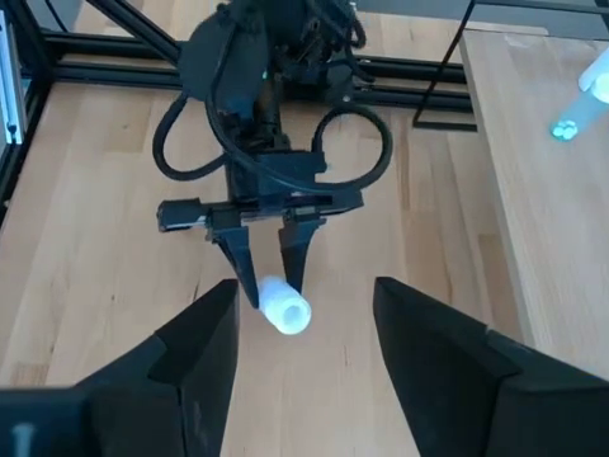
If you measured straight from the surface at <570, 132> to the surface at <510, 182> with a ruler, what would you get? Around 8.3 centimetres.
Which is closest to the camera between the surface at <217, 321> and the surface at <510, 182>? Pretty sure it's the surface at <217, 321>.
Estimate how far from the lens the surface at <385, 260> is. Close to 48.7 centimetres.
Let me know the depth of the surface at <468, 399>. Looks like 6.9 centimetres.
Report the depth value at the surface at <369, 291>. Looks like 46.9 centimetres.
Is the surface at <102, 36> more than 80 centimetres from where the picture was taken? no
does the camera sit more than 20 centimetres from the surface at <570, 132> yes
